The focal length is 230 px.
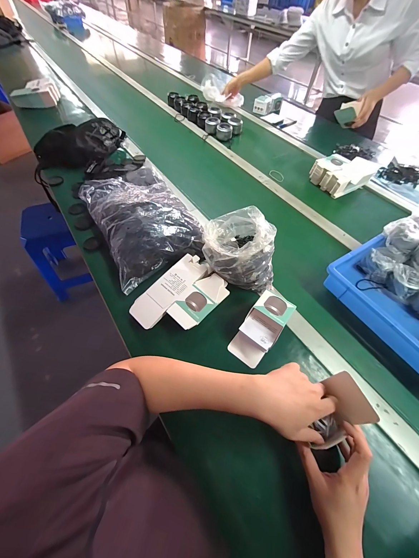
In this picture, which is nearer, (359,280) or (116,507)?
(116,507)

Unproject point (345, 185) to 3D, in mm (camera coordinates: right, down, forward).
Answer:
(503, -346, 843)

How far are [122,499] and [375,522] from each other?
43.4 centimetres

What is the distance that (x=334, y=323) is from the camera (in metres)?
0.581

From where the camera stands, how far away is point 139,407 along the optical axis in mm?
332

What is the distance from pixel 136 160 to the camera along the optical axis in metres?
0.954

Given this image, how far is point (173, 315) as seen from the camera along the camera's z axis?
20.37 inches

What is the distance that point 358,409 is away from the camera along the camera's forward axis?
1.164 feet

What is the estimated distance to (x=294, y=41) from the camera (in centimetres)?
111.2

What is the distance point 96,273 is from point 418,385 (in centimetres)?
82.7

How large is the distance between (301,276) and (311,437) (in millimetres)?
431

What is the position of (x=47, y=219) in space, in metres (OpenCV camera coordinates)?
(-0.858, -0.314, 1.209)

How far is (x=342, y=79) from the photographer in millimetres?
1116

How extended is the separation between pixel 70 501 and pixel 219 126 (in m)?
1.301

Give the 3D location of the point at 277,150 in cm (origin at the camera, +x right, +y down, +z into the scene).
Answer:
(43.9, -83.3, 147.6)

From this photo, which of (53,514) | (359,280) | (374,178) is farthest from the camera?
(374,178)

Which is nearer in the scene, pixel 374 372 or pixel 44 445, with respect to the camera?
pixel 44 445

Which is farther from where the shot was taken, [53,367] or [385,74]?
[53,367]

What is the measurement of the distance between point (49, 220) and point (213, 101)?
1.169m

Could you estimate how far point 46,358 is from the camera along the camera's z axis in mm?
1337

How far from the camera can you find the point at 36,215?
117.0cm

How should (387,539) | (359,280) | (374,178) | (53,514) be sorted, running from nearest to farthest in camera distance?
(53,514)
(387,539)
(359,280)
(374,178)

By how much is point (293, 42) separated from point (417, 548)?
175.1cm
